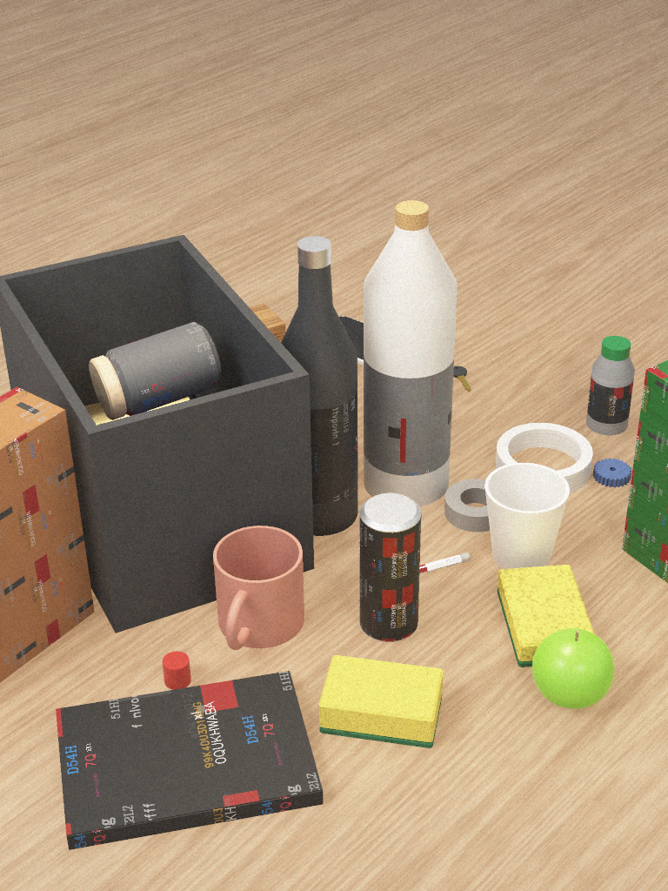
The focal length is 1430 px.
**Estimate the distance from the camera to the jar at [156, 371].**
About 1.33 meters

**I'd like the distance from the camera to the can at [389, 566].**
About 1.23 meters

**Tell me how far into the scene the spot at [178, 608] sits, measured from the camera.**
About 1.32 meters

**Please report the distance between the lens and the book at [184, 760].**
About 1.15 meters

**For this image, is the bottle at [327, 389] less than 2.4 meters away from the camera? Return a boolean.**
True

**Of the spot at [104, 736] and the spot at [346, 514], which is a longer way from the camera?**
The spot at [346, 514]

